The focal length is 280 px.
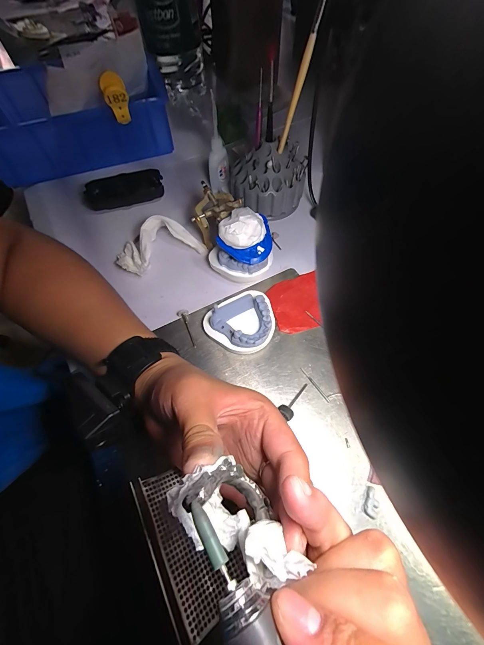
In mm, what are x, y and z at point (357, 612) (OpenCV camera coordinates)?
(37, 92, 90)

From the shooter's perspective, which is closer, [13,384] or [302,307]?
[13,384]

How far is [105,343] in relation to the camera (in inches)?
10.10

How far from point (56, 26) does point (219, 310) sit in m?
1.146

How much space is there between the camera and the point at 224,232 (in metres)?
0.308

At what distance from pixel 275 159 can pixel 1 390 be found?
49.0 centimetres

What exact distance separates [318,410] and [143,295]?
0.809ft

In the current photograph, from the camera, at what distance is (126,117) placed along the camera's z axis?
0.424 metres

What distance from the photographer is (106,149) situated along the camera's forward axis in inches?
18.06

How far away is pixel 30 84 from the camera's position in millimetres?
480

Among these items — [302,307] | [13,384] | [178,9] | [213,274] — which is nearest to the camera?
[13,384]

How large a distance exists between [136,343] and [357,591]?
213 millimetres

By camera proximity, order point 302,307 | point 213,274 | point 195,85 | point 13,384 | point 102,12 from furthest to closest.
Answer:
point 102,12
point 195,85
point 213,274
point 302,307
point 13,384

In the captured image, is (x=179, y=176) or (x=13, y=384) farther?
(x=179, y=176)

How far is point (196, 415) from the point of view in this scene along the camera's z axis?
0.541 feet

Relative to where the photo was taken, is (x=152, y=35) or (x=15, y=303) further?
(x=152, y=35)

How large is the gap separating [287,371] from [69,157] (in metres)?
0.473

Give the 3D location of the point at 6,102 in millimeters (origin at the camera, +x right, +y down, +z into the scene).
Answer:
(-412, -386, 496)

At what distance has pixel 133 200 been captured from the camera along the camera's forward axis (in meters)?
0.428

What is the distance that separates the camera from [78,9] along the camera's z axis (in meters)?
0.843

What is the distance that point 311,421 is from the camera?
0.278m

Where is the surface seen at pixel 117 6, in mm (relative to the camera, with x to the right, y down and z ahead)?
(-222, -561, 503)

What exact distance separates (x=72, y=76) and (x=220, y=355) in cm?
41.8
